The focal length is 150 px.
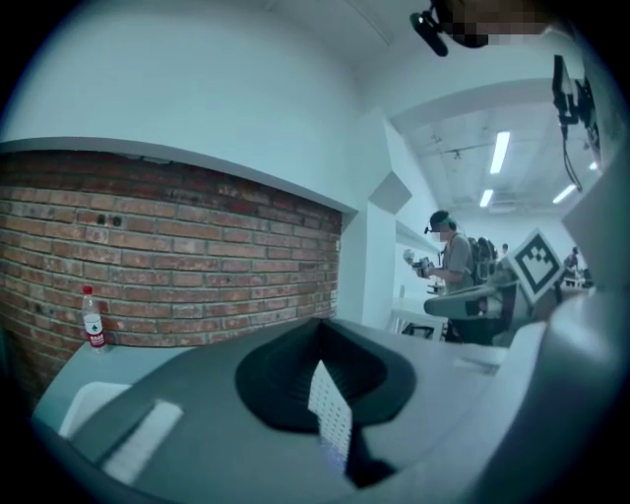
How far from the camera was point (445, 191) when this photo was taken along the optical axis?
305.1cm

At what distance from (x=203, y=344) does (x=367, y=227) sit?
0.955m

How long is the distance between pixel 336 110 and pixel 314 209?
685 mm

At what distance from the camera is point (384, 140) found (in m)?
0.723

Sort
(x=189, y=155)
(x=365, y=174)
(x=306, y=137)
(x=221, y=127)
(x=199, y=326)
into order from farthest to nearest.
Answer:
1. (x=365, y=174)
2. (x=306, y=137)
3. (x=199, y=326)
4. (x=221, y=127)
5. (x=189, y=155)

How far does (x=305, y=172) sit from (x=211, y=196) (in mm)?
395

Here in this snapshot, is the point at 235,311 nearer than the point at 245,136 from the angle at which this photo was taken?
No

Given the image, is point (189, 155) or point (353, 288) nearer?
point (189, 155)

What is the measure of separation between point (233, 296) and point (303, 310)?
370 millimetres

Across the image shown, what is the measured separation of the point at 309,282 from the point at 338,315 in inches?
12.91

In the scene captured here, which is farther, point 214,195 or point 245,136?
point 214,195

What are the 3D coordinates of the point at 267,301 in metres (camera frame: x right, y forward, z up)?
(-0.219, 0.625, -0.247)

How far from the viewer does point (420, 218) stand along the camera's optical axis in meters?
1.860

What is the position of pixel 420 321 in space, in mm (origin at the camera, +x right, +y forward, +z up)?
(748, 867, -534)

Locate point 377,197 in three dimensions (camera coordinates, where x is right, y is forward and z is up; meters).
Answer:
(0.368, 0.830, 0.298)

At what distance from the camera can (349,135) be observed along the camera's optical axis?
2.713 ft

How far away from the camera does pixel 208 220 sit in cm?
47.7

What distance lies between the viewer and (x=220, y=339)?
0.483m

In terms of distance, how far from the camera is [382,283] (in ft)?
2.962

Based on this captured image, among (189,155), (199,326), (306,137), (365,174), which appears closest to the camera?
(189,155)

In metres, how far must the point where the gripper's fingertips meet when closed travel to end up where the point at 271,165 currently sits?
0.553

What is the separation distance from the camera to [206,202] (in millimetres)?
470

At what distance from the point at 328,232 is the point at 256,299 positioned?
0.534 metres

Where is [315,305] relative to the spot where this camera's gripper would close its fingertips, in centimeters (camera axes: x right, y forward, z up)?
(-1.2, 69.4, -27.9)

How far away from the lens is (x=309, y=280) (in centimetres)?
78.1

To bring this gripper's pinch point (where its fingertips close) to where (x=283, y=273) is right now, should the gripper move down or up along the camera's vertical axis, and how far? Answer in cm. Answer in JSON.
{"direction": "down", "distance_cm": 7.0}

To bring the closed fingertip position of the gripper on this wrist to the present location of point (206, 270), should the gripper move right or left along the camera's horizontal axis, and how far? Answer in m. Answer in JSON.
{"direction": "left", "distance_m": 0.414}
